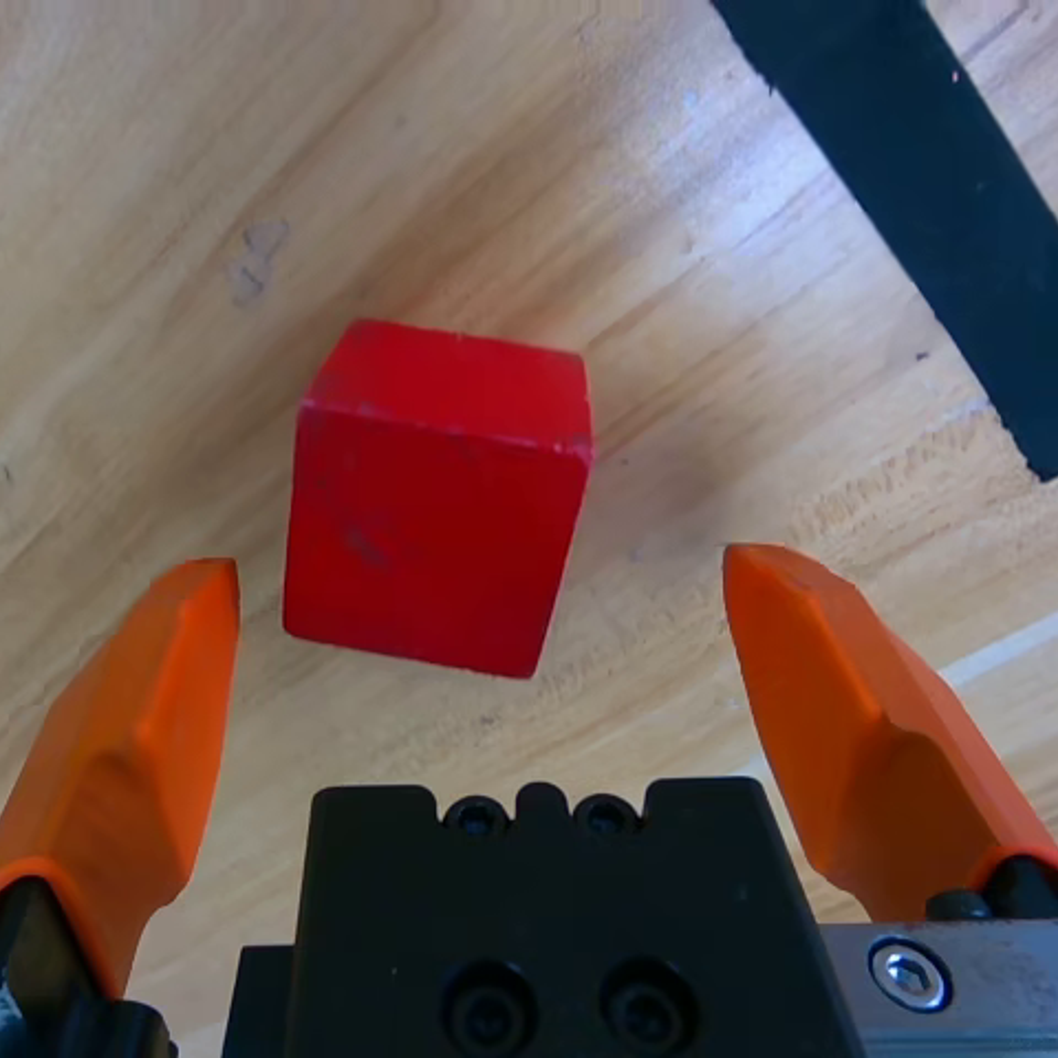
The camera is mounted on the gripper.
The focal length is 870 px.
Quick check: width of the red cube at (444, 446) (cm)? 3.9
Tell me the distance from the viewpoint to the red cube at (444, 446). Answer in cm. 11.5
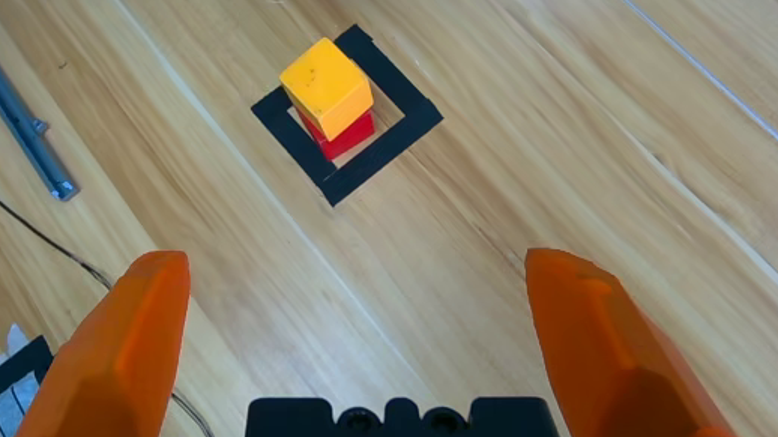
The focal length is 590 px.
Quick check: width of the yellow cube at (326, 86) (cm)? 5.1
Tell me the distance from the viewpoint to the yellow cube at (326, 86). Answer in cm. 35.4
